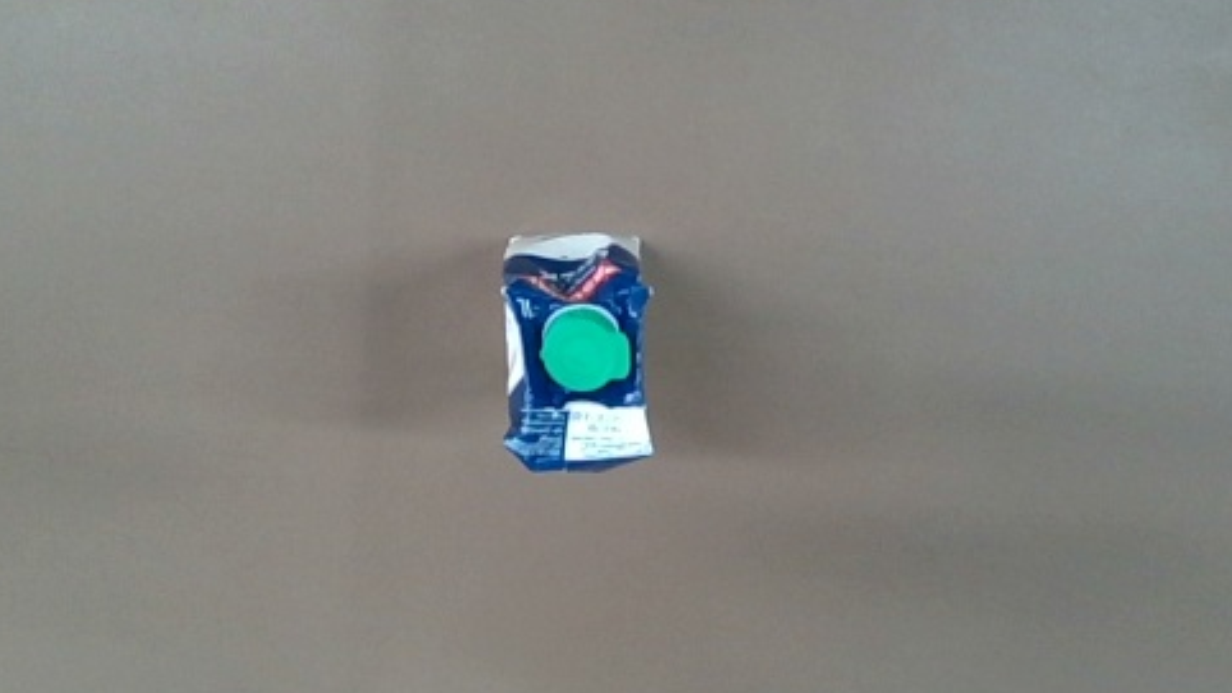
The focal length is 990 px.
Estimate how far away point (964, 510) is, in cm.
60.7
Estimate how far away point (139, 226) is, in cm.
57.9
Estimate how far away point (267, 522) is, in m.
0.62
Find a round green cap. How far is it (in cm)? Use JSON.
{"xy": [586, 351], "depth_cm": 38.8}
